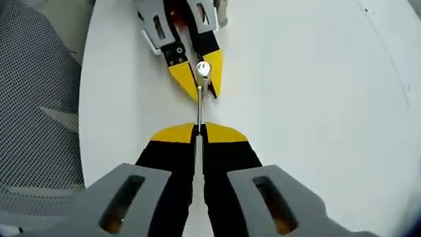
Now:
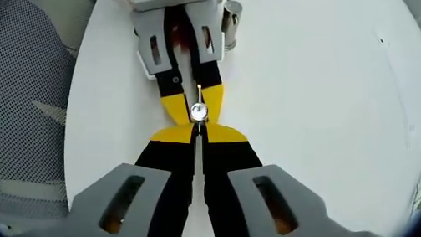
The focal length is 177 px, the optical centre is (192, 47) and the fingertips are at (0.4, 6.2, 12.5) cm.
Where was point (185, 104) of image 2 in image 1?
[190, 71]
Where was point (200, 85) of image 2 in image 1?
[201, 54]
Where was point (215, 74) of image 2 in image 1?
[213, 41]
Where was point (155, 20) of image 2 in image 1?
[156, 2]
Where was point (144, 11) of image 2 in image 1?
out of view
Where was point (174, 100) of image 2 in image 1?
[180, 68]
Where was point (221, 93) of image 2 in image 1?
[221, 58]
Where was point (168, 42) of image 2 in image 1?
[169, 20]
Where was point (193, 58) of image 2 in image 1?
[192, 31]
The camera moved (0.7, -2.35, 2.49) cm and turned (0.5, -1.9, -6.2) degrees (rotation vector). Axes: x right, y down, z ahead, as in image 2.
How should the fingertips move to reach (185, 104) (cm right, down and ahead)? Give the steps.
Same point in image 1: (190, 71)
Lens distortion: small
With the camera's turn undone = (190, 71) rotated by (-0.5, 1.9, 6.2) degrees = (193, 73)
Disparity in y = 73 - 104 = -31 px
Pixels from centre = 73 - 47 = 26 px
Depth = (focal length × move down - pixels from centre × move ahead) / disparity = (177 × (-2.35) - 26 × 2.49) / (-31) = (-415.95 - 64.74) / (-31) = -480.69 / (-31) = 15.5 cm
Right of the camera ≈ -0.6 cm
Down from the camera ≈ 5.2 cm
From the fingertips = (right, down, depth) - fingertips = (-0.6, 5.2, 15.5) - (0.4, 6.2, 12.5) = (-1.0, -1.0, 3.0) cm
Between the fingers? no
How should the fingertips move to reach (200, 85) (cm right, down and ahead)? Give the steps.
Same point in image 1: (201, 54)
Lens distortion: small
With the camera's turn undone = (201, 54) rotated by (-0.5, 1.9, 6.2) degrees = (206, 57)
Disparity in y = 57 - 85 = -28 px
Pixels from centre = 57 - 47 = 10 px
Depth = (focal length × move down - pixels from centre × move ahead) / disparity = (177 × (-2.35) - 10 × 2.49) / (-28) = (-415.95 - 24.9) / (-28) = -440.85 / (-28) = 15.7 cm
Right of the camera = (x - centre x) × depth / focal length = (200 - 192) × 15.7 / 177 = 0.7 cm
Down from the camera = (y - centre y) × depth / focal length = (85 - 47) × 15.7 / 177 = 3.4 cm
From the fingertips = (right, down, depth) - fingertips = (0.7, 3.4, 15.7) - (0.4, 6.2, 12.5) = (0.3, -2.8, 3.2) cm
Between the fingers? no
